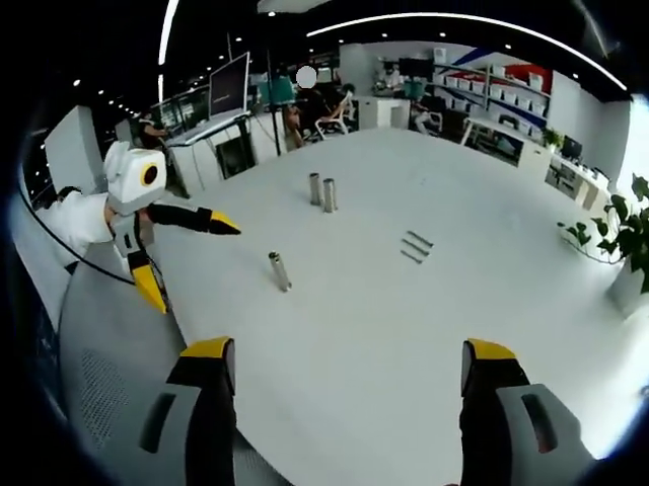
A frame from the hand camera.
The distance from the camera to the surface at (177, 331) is twenty-five centimetres.
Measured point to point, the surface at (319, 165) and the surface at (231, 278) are forty-three centimetres apart.
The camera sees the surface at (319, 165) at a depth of sixty centimetres.
